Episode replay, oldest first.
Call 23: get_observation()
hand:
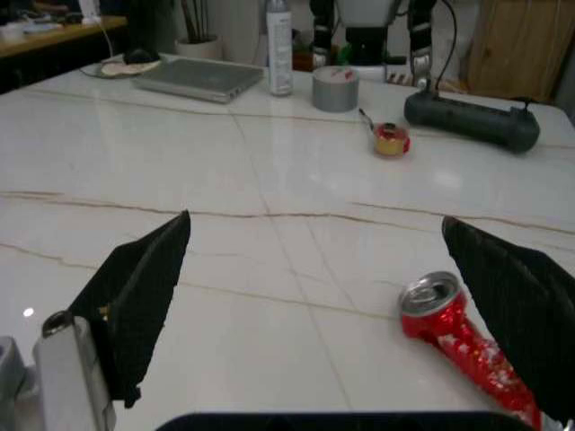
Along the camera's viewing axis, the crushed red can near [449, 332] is 9.6 inches out.
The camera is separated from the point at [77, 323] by 2.7 inches.
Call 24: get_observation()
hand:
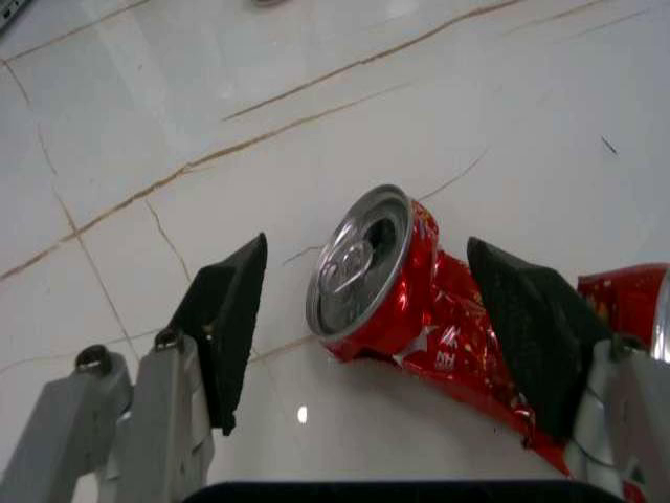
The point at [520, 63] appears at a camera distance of 8.6 inches.
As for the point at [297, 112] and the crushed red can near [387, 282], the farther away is the point at [297, 112].
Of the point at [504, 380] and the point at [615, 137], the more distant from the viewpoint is the point at [615, 137].
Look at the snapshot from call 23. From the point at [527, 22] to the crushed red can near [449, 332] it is 78.2 inches.
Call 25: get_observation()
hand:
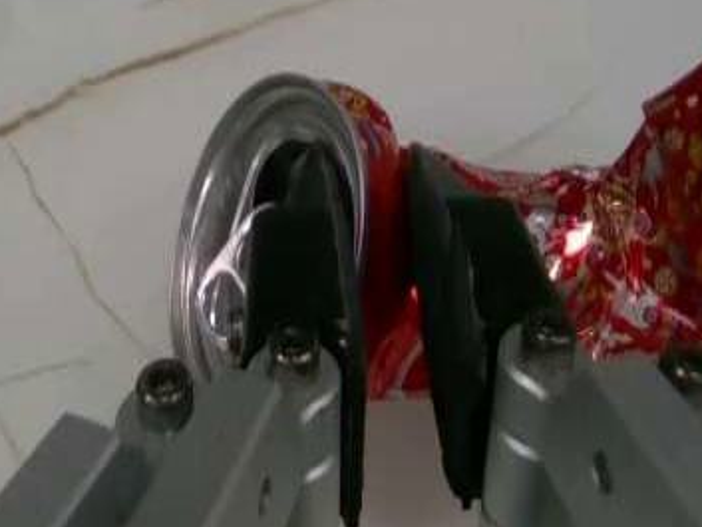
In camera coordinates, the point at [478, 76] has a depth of 8.7 inches.
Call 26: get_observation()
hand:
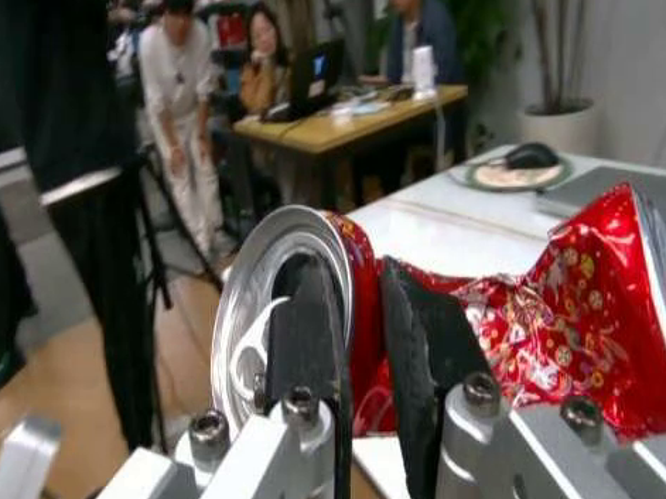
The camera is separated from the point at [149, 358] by 56.2 inches.
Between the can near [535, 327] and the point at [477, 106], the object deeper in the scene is the point at [477, 106].
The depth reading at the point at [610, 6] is 101.1 inches.
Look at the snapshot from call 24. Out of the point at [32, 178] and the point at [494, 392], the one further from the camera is the point at [32, 178].
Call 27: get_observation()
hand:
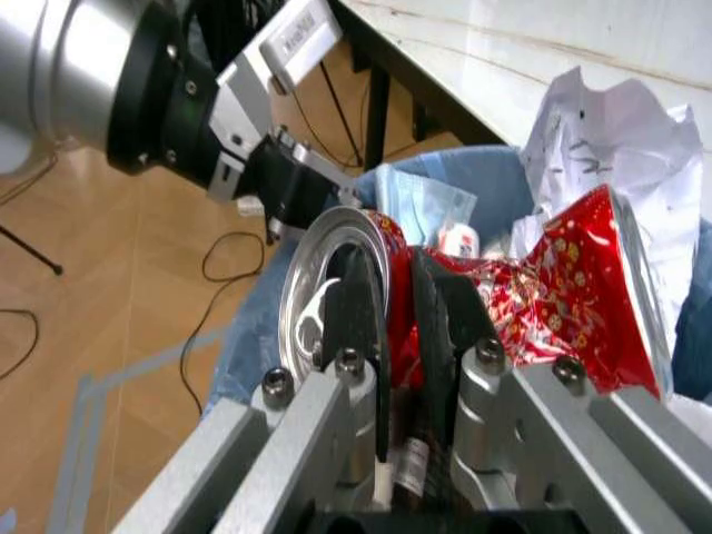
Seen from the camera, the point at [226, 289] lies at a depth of 55.5 inches.
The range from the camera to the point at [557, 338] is 4.9 inches.
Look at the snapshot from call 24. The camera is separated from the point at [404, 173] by 7.7 inches.
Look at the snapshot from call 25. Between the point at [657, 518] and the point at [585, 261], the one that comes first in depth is the point at [657, 518].
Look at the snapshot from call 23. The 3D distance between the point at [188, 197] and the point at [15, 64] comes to 62.9 inches.
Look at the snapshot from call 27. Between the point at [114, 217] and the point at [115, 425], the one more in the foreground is the point at [115, 425].
